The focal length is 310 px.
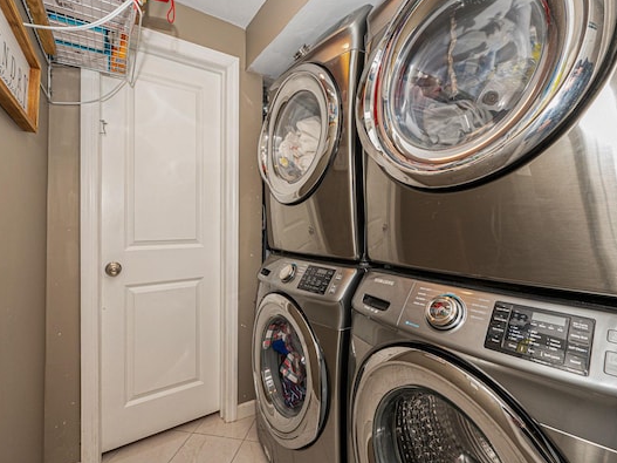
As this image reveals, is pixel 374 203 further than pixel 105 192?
No

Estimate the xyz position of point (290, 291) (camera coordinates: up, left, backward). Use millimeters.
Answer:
(-240, 72, -1256)

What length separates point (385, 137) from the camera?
35.2 inches

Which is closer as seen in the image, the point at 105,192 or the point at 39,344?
the point at 39,344

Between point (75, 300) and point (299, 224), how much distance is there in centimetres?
112

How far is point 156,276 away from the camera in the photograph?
5.59 ft

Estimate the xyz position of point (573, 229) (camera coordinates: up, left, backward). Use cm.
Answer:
(1, -50, -60)

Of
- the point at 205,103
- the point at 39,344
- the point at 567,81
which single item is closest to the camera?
the point at 567,81

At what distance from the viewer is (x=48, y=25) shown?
3.83ft

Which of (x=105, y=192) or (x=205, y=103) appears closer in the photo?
(x=105, y=192)

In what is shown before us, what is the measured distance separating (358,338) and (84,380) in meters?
1.39

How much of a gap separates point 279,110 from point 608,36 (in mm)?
1210

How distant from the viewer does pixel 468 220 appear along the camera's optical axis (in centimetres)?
76

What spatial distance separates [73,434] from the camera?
1469 millimetres

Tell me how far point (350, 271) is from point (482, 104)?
63 cm

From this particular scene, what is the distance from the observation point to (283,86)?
4.77ft

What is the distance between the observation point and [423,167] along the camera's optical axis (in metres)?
0.79

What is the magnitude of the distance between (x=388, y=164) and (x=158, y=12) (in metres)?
1.57

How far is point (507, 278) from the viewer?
27.2 inches

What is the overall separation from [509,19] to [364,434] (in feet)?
3.75

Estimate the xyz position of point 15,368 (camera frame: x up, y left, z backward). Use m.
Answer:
(-0.44, 0.95, -1.01)

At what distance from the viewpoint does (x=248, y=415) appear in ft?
6.33

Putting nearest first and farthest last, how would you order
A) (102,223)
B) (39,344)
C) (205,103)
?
(39,344)
(102,223)
(205,103)
